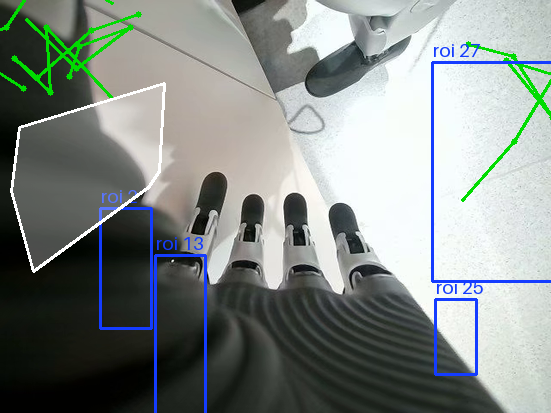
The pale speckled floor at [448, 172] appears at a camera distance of 0.479 meters.
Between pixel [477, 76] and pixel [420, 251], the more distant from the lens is pixel [420, 251].
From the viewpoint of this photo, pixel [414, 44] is 0.440 meters away.
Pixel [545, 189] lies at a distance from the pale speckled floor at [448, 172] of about 0.159 meters.
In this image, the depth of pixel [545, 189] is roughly 0.436 meters.
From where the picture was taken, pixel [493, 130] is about 0.441 meters away.
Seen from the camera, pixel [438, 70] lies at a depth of 0.441 meters.
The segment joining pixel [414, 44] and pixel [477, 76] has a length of 0.117 meters.
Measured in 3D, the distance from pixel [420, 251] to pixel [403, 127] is 0.251 meters.
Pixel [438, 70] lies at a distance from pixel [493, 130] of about 0.143 meters.
